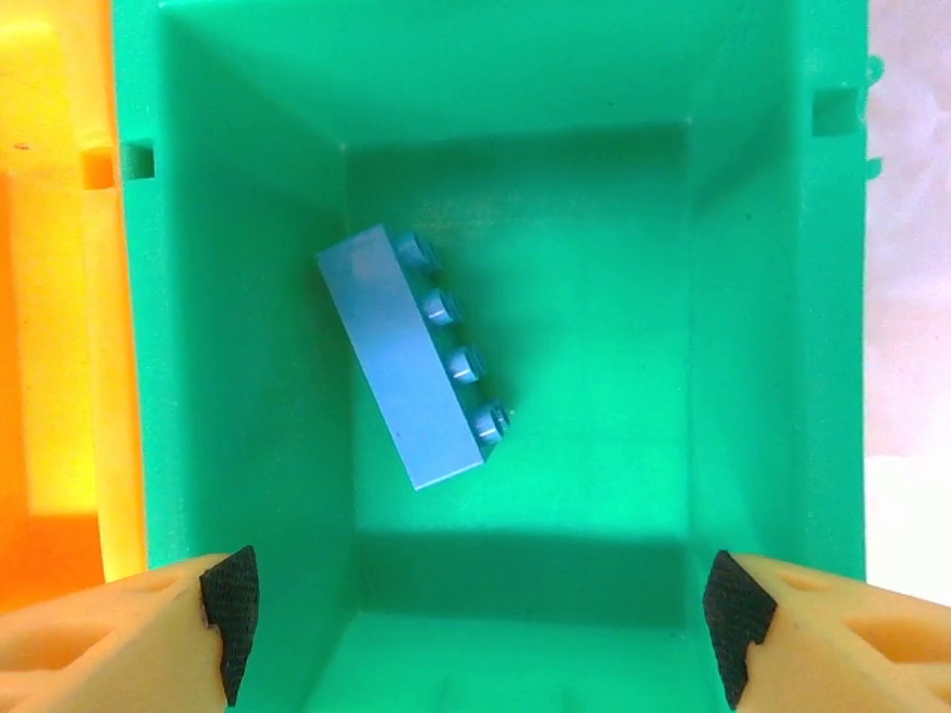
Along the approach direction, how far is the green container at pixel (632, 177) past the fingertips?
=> approximately 97 mm
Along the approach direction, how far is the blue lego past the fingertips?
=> approximately 63 mm
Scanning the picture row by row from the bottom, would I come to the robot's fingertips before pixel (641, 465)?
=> yes
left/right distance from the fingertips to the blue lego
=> left 19 mm
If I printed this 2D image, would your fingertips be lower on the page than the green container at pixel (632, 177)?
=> yes
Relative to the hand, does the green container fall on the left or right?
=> right
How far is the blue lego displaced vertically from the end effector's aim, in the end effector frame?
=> up 21 mm
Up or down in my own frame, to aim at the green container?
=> up
